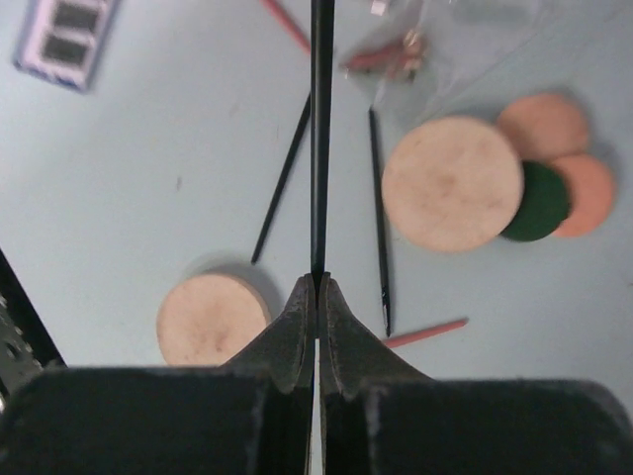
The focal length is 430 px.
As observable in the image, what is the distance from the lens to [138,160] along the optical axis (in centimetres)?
34.2

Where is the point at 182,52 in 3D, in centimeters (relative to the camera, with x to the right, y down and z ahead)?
(-10.5, -14.5, 33.4)

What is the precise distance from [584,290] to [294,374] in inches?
10.83

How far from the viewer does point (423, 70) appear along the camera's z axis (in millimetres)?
297

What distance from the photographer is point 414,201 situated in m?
0.285

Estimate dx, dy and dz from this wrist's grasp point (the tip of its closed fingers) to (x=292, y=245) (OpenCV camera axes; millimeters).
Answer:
(-18, -11, 168)

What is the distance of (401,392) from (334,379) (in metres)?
0.037

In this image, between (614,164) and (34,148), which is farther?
(34,148)

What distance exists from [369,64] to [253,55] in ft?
0.290

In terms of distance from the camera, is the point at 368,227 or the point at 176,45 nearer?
the point at 368,227

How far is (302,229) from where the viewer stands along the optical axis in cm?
31.6

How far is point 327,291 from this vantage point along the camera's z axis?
0.124 m

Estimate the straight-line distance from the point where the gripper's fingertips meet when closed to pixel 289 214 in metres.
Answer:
0.173

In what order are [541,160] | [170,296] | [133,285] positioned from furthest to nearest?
1. [133,285]
2. [170,296]
3. [541,160]

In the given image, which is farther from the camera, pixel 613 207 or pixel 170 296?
pixel 170 296

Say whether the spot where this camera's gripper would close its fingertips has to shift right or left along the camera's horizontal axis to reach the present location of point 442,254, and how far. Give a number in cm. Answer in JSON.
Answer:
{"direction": "right", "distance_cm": 8.7}

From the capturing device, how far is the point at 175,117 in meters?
0.336

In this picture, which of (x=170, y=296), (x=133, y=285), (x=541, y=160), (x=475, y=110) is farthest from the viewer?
(x=133, y=285)

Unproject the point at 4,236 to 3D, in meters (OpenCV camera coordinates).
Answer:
(-0.270, -0.001, 0.368)

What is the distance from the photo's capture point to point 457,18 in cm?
29.3

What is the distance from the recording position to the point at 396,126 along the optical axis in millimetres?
301

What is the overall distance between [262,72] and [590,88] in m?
0.228

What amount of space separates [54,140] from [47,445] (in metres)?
0.396

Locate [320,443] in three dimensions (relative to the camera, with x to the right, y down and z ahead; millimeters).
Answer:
(1, 37, 77)

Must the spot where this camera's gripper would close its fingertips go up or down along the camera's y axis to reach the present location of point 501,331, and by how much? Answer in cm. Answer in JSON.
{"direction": "down", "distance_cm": 4.7}

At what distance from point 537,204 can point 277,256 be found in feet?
0.591

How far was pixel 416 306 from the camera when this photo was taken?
11.79 inches
